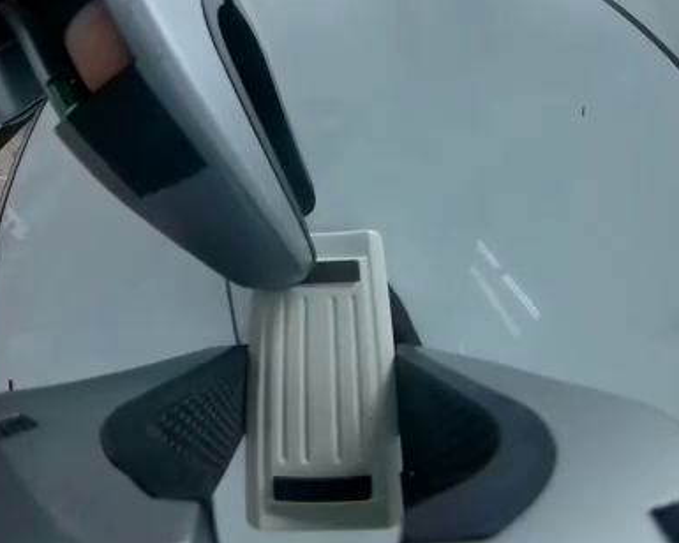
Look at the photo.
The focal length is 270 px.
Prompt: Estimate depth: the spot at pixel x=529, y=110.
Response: 13.7 cm

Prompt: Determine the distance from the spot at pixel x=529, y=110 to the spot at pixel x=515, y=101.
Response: 1.1 cm

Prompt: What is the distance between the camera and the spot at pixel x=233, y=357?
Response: 8.4 cm

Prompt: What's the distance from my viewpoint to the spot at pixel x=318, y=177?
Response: 14.3 cm

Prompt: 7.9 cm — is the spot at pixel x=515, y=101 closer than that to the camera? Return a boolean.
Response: false

